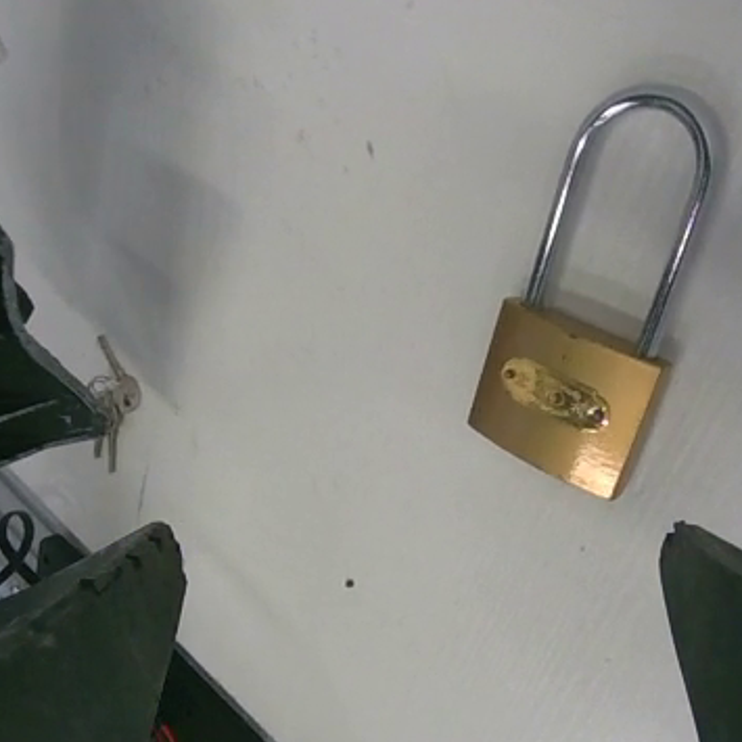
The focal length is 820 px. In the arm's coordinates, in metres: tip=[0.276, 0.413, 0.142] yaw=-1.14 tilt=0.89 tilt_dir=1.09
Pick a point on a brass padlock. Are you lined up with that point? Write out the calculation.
Brass padlock: at (565, 393)
Going straight down, the gripper lands at: (669, 436)
Gap right in the image ≈ -0.028 m
Gap up in the image ≈ 0.012 m
Image right, in the arm's axes = (cos(yaw), sin(yaw)) = (cos(-1.14), sin(-1.14)) = (0.418, -0.909)
Image up, in the arm's axes = (-sin(yaw), cos(yaw)) = (0.909, 0.418)
Move = gap right × image right + gap up × image up = -0.028 × (0.418, -0.909) + 0.012 × (0.909, 0.418) = (-0.001, 0.030) m
Goal = tip + move = (0.276, 0.413) + (-0.001, 0.030) = (0.275, 0.443) m
Distance to move = √((-0.001)² + 0.030²) = 0.030 m
Lined up (within 0.02 m)? 0.030 ≥ 0.02, so no
